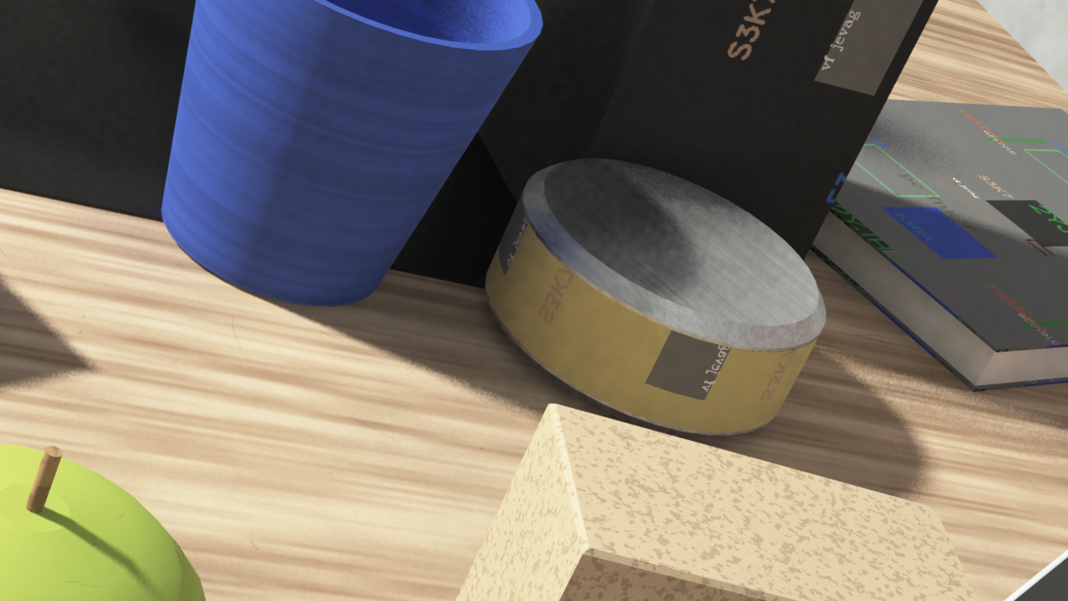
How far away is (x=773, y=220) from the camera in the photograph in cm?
61.7

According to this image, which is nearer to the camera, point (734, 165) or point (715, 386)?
point (715, 386)

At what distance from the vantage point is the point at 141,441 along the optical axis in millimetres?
450

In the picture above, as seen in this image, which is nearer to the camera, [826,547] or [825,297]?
[826,547]

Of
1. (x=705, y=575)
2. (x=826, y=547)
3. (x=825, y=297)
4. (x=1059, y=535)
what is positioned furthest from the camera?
(x=825, y=297)

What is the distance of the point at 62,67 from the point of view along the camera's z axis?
0.581 m

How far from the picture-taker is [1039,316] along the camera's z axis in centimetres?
66.2

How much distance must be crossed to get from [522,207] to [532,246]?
1.5 centimetres

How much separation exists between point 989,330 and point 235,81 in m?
0.256

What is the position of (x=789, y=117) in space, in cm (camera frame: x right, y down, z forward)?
(7.1, -5.1, 59.8)

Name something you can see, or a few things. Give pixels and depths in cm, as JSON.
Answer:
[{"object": "book", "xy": [963, 236], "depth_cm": 69.6}]

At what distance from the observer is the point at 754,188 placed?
0.608 meters

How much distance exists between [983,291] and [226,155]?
0.265 metres

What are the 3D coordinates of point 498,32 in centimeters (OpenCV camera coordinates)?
(-0.9, -6.6, 53.2)

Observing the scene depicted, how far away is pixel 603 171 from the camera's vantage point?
1.877 feet

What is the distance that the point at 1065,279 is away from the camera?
69.8cm

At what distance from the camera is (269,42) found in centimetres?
48.3

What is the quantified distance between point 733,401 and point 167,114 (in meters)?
0.173
